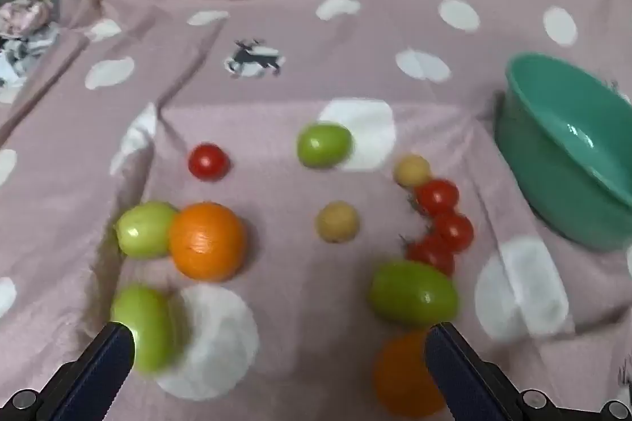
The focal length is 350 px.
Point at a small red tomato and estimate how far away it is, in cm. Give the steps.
Location: (209, 162)
Endpoints: (194, 176), (221, 149)
Size in the image = √((221 − 194)² + (176 − 149)²) = 38 px
Actual size ≈ 2.8 cm
Distance from the camera = focal length × actual size / size in the image = 350 × 2.8 / 38 = 25.8 cm
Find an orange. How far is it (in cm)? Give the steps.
Location: (206, 233)
Endpoints: (207, 202), (207, 280)
Size in the image = 280 − 202 = 78 px
Actual size ≈ 4.5 cm
Distance from the camera = focal length × actual size / size in the image = 350 × 4.5 / 78 = 20.2 cm
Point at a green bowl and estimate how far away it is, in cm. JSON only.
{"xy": [568, 172], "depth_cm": 17.0}
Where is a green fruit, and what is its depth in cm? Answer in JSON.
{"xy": [414, 295], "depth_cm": 16.9}
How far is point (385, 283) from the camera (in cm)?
17.8
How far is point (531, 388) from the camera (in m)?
0.136
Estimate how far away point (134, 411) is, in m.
0.157
